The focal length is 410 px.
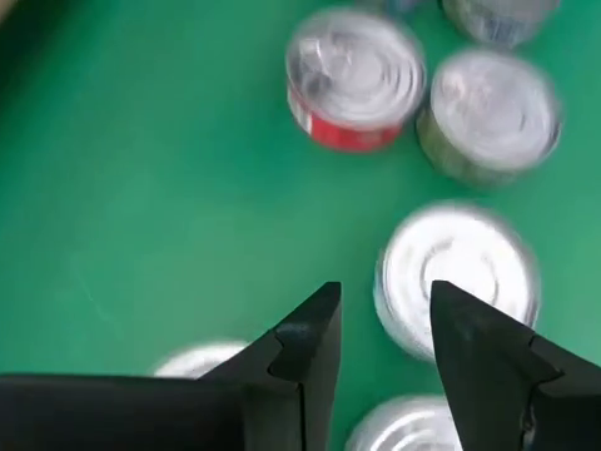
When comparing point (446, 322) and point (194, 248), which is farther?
point (194, 248)

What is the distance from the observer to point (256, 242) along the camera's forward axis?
233mm

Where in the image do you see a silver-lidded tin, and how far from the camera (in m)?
[457,271], 0.203 m

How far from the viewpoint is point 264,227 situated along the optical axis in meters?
0.236

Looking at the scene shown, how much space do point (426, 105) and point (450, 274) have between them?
0.359 ft

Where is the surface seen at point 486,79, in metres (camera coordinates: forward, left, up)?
(0.245, -0.117, 0.092)

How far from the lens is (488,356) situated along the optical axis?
0.069m

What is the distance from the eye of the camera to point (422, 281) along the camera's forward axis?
0.658 feet

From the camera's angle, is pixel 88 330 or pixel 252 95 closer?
pixel 88 330

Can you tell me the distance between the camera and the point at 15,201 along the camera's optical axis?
0.759 ft

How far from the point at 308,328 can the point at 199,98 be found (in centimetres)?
21.6

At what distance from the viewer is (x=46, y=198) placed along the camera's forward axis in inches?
9.17

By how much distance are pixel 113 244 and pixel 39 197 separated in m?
0.049

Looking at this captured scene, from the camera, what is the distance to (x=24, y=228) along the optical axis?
0.227 meters

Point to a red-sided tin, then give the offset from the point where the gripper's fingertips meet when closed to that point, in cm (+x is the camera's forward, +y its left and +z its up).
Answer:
(353, 75), offset (13.3, -1.2, 10.9)

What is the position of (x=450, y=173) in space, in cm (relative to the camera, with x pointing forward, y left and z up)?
(25.2, -9.6, 3.3)

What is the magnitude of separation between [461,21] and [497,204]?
5.67 inches

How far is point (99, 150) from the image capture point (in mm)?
244

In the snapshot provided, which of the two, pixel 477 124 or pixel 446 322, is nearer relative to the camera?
pixel 446 322
